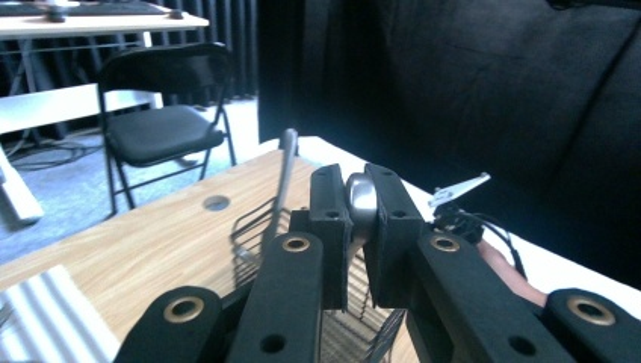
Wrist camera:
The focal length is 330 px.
Determine the distance from the spot at pixel (357, 124) to the spot at pixel (363, 180).
A) 94 cm
B) 161 cm
C) 55 cm
B
What's the depth of the spot at pixel (357, 124) in this frame?
A) 252 cm
B) 166 cm
B
Say how far the spot at pixel (21, 218) is from the spot at pixel (236, 29).
A) 184 cm
B) 86 cm
A
